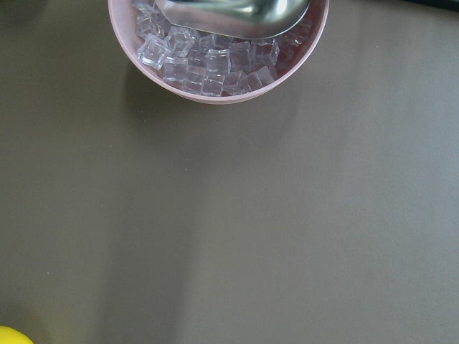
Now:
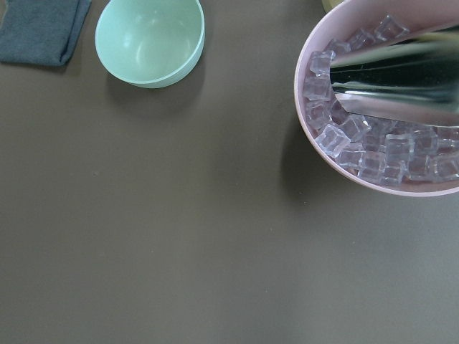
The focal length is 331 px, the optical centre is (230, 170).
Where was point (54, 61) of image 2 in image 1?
out of view
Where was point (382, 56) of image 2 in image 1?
out of view
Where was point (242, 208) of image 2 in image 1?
[84, 126]
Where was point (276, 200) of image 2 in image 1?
[118, 118]
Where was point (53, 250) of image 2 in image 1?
out of view
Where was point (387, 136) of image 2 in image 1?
[209, 51]
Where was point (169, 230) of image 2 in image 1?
[7, 147]
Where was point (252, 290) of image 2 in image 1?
[90, 205]
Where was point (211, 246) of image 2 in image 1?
[50, 163]
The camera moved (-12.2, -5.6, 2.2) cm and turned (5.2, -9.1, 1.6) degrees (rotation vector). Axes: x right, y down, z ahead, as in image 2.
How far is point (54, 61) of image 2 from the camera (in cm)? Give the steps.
Same point in image 1: out of view, so can't triangulate
Depth by eye ≈ 46.1 cm
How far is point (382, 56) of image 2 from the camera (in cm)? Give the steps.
Same point in image 1: out of view, so can't triangulate
Depth by eye ≈ 29.8 cm
